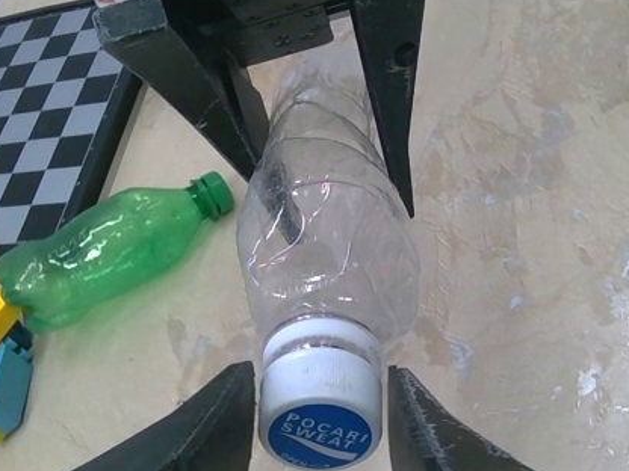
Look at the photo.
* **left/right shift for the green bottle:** Left 0.13m
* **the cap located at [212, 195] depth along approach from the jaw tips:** 0.24m
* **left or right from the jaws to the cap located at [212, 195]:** Left
